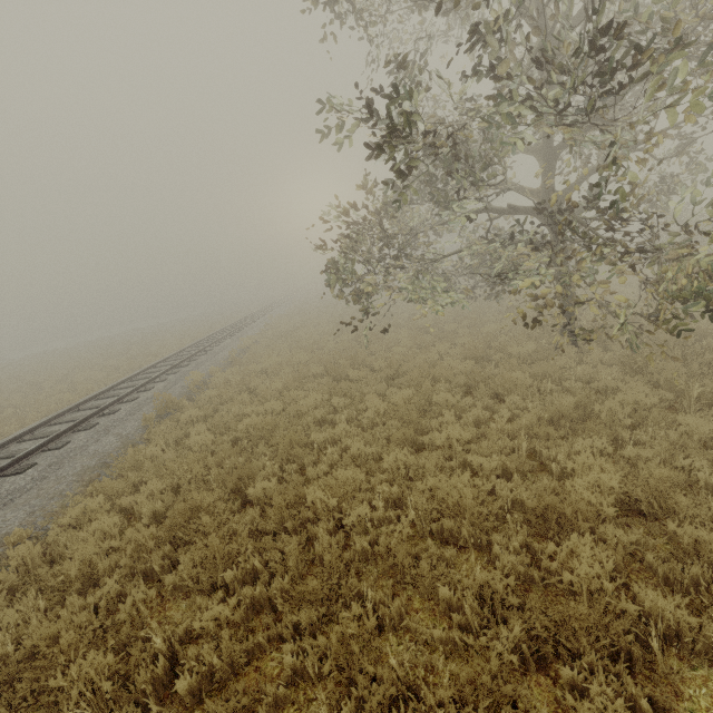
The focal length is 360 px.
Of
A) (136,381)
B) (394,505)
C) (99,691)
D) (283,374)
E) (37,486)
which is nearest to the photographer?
(99,691)

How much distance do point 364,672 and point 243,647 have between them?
1333 mm

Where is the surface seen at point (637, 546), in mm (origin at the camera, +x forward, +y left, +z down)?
(4211, -3323, 2244)

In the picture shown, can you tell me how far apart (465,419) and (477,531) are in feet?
9.80

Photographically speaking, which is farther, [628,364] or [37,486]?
[628,364]

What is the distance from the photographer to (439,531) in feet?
16.1

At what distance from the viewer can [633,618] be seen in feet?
10.6

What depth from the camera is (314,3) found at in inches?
239

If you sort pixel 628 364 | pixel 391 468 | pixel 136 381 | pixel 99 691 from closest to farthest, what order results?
pixel 99 691 → pixel 391 468 → pixel 628 364 → pixel 136 381

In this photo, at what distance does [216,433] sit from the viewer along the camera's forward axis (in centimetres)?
931

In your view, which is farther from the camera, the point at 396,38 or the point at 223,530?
the point at 396,38

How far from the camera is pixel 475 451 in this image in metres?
6.20

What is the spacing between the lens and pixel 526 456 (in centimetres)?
637

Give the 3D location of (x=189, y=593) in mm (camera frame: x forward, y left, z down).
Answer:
(4754, 2221, 3157)

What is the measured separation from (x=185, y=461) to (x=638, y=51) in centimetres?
990

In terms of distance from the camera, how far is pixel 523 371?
30.3 ft

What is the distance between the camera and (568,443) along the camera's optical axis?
5730 mm

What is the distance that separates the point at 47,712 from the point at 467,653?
4034 mm

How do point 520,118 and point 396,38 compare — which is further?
point 396,38

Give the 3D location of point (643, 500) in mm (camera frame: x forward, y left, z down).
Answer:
(4383, -3527, 1774)

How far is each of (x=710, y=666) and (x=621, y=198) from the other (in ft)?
16.1

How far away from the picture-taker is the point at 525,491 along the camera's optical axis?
5027 millimetres
